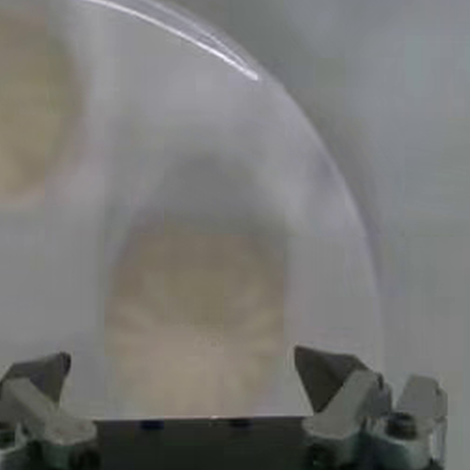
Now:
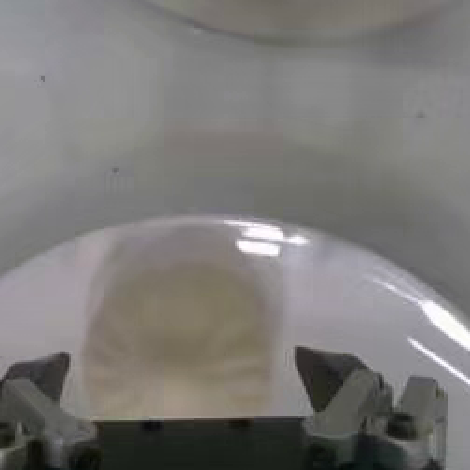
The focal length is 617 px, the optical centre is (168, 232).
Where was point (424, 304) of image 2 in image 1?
[229, 56]
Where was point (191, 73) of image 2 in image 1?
out of view
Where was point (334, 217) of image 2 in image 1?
out of view
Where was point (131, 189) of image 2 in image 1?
out of view
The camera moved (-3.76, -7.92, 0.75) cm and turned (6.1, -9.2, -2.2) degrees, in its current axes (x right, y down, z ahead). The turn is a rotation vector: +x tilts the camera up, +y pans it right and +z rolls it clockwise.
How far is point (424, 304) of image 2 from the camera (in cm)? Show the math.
Match in image 1: (229, 56)
Lens distortion: small
Corrected for the turn = (229, 56) rotated by (-6.1, 9.2, 2.2) degrees = (334, 126)
Disparity in y = 126 - 304 = -178 px
Pixels from centre = 126 - 232 = -106 px
Depth = (focal length × move down - pixels from centre × move ahead) / disparity = (617 × (-7.92) - (-106) × 0.75) / (-178) = (-4886.64 - (-79.5)) / (-178) = -4807.14 / (-178) = 27.0 cm
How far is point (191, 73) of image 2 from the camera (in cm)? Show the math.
Match in image 1: out of view, so can't triangulate
Estimated depth ≈ 31.4 cm
